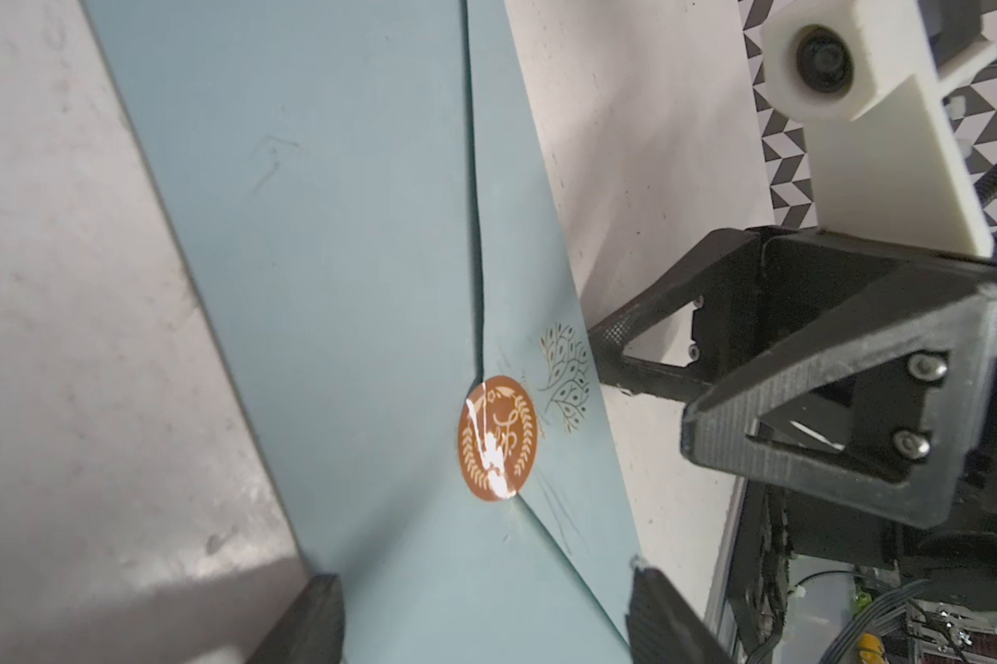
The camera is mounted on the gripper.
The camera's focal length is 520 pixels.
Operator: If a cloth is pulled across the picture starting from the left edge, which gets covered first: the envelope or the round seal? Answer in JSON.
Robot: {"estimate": "the envelope"}
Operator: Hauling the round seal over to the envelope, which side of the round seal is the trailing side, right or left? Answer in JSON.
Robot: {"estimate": "right"}
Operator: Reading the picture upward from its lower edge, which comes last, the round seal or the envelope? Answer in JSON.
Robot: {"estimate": "the envelope"}
